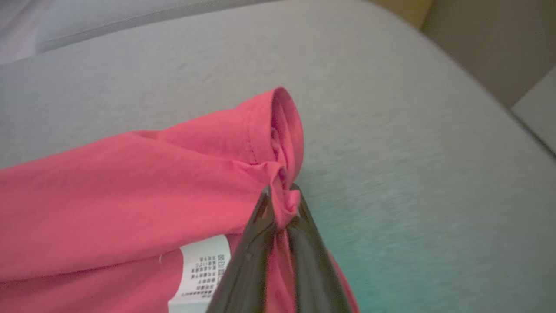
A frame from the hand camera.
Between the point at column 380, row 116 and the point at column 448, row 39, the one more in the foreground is the point at column 380, row 116.
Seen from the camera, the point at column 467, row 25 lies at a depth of 40.9 centimeters.
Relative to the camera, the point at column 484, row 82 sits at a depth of 44.1 centimeters.
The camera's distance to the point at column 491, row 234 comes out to 13.0 centimeters.
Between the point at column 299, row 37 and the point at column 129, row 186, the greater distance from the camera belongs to the point at column 299, row 37.
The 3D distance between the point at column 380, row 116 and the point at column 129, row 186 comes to 18.7 centimeters.
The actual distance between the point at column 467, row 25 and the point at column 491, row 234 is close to 50.4 centimeters.
